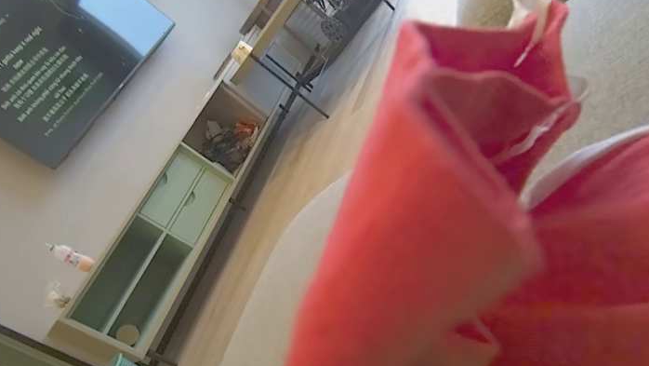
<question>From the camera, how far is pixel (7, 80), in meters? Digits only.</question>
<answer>2.33</answer>
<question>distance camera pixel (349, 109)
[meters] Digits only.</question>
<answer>2.08</answer>
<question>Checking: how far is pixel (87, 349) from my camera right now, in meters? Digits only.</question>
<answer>1.94</answer>
